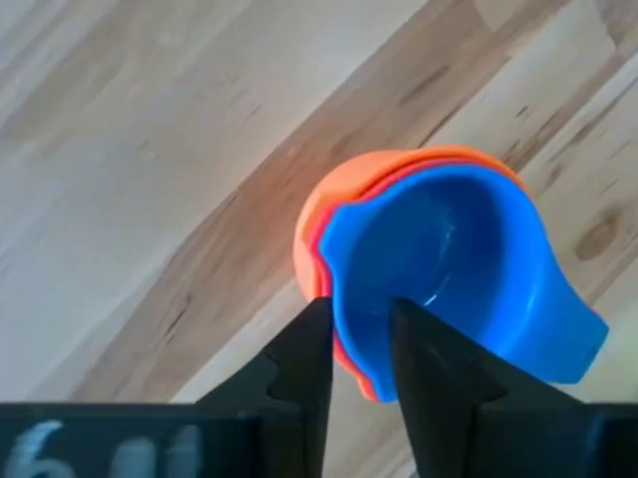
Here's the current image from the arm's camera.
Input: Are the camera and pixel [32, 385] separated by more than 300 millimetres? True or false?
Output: False.
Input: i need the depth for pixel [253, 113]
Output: ~16.6 centimetres.
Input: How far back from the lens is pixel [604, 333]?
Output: ~18.0 centimetres.
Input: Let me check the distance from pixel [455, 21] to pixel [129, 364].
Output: ~19.6 centimetres.
